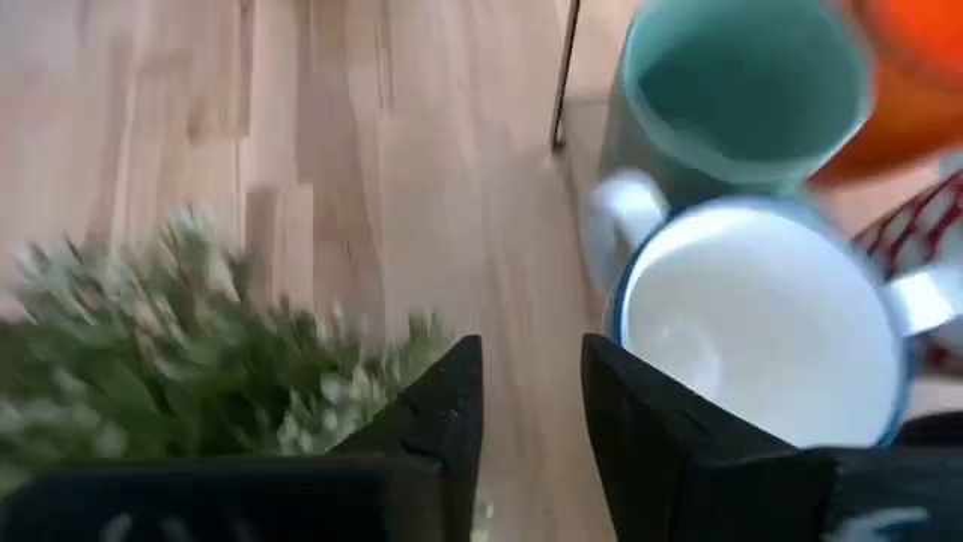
Q: Which way should you move, and how far in each direction, so you point directly at the teal mug at column 738, row 82? (Unit: inches)
A: About 4.1 inches to the right and 2.3 inches up.
Q: How far away from the fingertips is the white mug at column 760, row 322? (Unit: inches)
A: It measures 3.0 inches.
Q: Distance from the jaw tips to the teal mug at column 738, row 82 along the approach axis? (Unit: inches)
A: Close to 5.7 inches.
